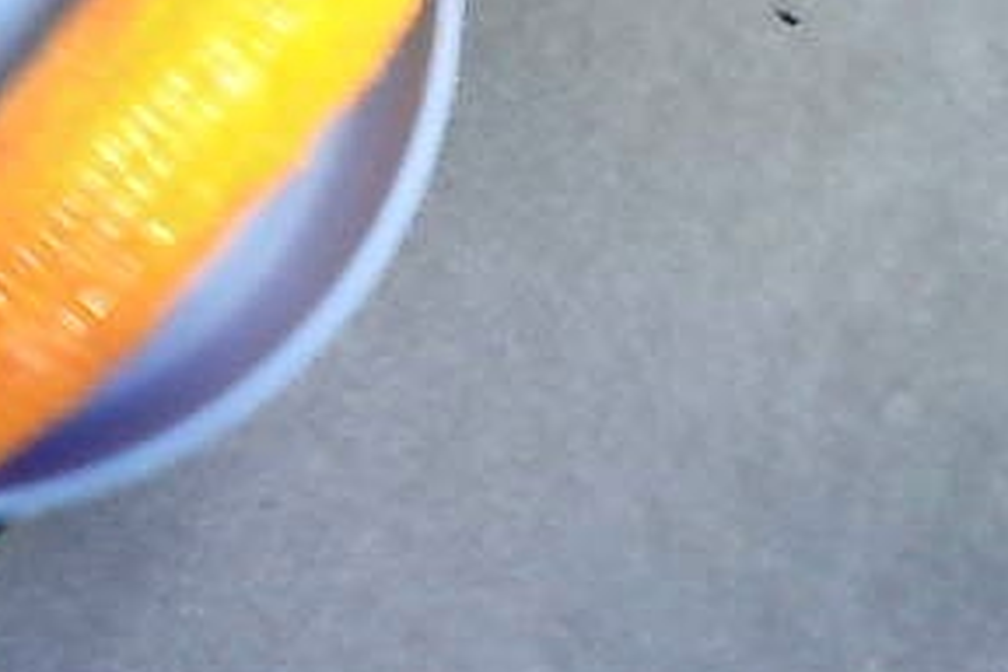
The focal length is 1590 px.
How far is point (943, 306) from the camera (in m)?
0.369
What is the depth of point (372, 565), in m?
0.328
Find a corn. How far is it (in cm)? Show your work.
Position in the image: (183, 89)
Edges: (3, 88), (202, 265)
Span in pixels = √((202 - 3)² + (265 - 88)²) = 266 px
True span ≈ 4.5 cm
Depth = focal length · true span / span in pixels = 1590 · 4.5 / 266 = 26.9 cm
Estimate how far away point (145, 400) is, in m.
0.280
